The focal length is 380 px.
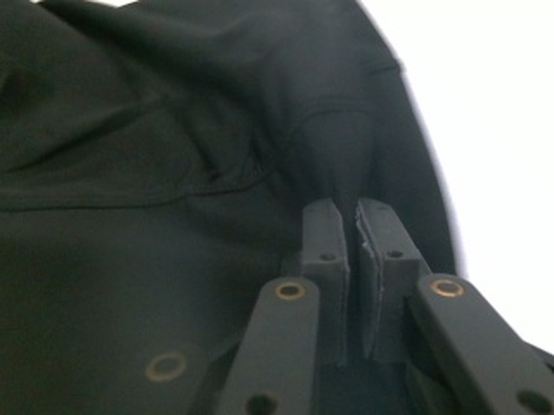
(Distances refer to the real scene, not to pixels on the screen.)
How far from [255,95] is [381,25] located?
0.285 ft

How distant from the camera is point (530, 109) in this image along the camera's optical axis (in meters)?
0.161

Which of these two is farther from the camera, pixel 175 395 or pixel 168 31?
pixel 168 31

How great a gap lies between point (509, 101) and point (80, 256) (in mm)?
200

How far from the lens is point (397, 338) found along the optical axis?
8.0 cm

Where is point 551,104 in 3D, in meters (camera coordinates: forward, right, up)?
(0.160, 0.125, 0.047)

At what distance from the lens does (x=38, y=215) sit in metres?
0.175

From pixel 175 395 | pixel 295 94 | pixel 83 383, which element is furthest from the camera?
pixel 295 94

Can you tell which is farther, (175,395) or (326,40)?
(326,40)

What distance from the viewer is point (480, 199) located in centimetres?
14.8

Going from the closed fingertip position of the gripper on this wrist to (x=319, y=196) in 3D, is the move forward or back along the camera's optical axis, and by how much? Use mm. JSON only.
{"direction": "forward", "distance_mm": 30}

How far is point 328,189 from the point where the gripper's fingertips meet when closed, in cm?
2.9

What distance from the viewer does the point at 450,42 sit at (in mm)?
186

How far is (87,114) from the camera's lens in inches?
7.40

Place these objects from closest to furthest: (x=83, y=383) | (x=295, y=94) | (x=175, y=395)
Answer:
1. (x=175, y=395)
2. (x=83, y=383)
3. (x=295, y=94)

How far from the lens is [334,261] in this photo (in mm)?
77

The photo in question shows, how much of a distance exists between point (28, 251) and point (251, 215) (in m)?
0.095

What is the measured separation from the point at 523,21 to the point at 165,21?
0.181 m

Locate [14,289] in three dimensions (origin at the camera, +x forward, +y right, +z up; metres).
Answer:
(0.157, -0.102, -0.032)

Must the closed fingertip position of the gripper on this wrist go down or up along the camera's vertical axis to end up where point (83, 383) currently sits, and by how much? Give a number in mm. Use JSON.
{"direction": "down", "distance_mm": 49}

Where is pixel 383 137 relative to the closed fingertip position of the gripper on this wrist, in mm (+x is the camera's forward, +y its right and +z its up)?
(41, 25, 35)

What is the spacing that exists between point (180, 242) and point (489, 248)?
0.391 feet

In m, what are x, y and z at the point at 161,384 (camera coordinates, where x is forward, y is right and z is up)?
(0.054, -0.016, -0.025)

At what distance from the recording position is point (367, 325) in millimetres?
86

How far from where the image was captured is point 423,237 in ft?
0.424

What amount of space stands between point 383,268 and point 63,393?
110 mm

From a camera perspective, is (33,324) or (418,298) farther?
(33,324)
